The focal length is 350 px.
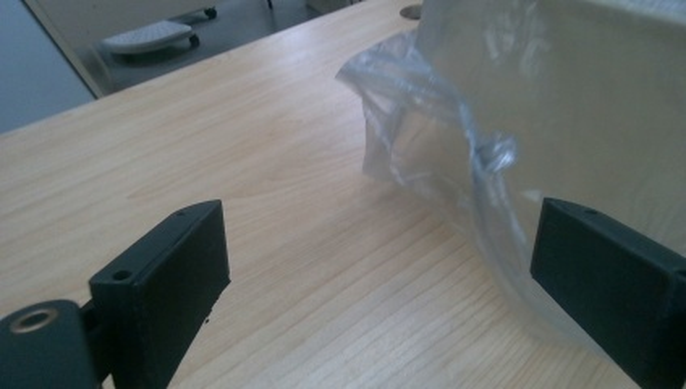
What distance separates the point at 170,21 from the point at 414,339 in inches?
80.51

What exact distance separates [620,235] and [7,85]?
1.563 metres

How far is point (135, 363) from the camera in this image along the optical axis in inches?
2.37

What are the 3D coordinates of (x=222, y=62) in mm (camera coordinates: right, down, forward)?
(-143, -156, 413)

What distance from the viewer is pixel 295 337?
0.193m

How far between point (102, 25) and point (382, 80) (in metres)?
1.398

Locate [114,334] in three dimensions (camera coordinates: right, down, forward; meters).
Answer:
(-0.039, 0.024, 0.059)

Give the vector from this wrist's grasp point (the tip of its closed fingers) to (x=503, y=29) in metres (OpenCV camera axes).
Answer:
(0.052, -0.071, 0.022)

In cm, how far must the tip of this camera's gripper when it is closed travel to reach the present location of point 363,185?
15.0

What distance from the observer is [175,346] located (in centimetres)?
7.0

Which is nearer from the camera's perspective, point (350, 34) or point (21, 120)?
point (350, 34)

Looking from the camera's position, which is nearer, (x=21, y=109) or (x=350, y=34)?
(x=350, y=34)

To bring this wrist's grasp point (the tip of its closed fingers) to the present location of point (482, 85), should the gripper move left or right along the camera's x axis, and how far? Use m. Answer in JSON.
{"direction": "right", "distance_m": 0.050}

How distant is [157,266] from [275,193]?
20.2cm

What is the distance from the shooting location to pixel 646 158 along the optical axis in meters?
0.125

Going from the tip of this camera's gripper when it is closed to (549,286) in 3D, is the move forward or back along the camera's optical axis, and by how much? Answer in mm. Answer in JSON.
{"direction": "back", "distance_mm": 22}

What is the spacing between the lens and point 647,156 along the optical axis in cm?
12.4

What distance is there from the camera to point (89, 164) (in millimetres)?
309

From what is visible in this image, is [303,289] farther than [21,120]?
No

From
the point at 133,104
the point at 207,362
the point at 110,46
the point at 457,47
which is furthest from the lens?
the point at 110,46

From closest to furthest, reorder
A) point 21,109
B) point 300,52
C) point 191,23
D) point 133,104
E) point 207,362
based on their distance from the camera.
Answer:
point 207,362 → point 133,104 → point 300,52 → point 21,109 → point 191,23

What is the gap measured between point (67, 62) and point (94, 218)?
48.81 inches

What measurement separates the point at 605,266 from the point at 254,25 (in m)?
2.090

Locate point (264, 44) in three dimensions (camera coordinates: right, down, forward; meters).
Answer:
(-0.098, -0.185, 0.432)

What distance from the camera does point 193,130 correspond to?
329 mm

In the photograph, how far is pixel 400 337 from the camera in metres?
0.187

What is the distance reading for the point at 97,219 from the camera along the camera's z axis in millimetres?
264
